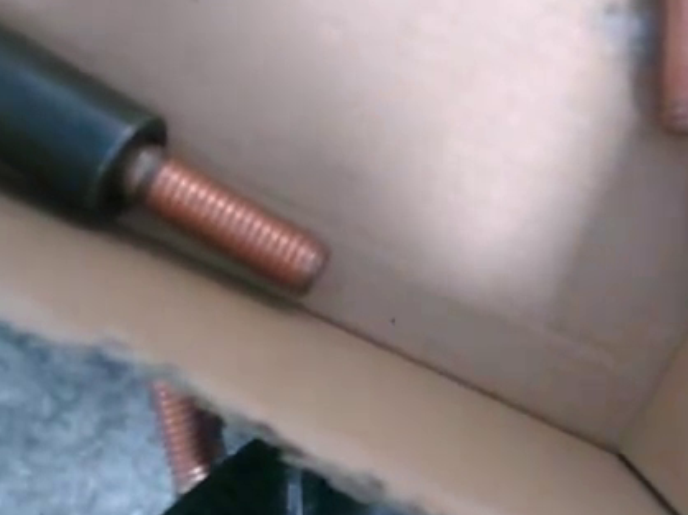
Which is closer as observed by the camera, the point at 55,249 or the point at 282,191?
the point at 55,249

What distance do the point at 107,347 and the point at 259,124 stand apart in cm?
6.1

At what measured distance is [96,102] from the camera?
122mm

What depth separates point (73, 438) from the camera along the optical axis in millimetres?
143

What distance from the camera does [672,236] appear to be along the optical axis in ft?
0.413

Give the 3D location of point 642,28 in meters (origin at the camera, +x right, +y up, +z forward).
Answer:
(0.051, 0.039, 0.125)

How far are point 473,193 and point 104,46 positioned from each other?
0.070 m

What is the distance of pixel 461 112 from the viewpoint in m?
0.130

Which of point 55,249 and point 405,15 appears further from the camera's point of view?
point 405,15

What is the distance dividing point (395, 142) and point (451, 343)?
3.7 cm

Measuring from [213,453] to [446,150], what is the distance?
69 mm

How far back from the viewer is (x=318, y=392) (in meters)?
0.097

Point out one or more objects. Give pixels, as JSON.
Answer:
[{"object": "copper thread", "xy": [183, 435]}]

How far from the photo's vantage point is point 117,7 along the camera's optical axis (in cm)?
13.8

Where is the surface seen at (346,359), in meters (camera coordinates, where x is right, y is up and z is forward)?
(0.000, -0.016, 0.118)

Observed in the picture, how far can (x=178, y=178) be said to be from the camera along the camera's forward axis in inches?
4.97

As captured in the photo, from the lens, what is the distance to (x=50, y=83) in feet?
0.400

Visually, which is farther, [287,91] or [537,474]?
[287,91]
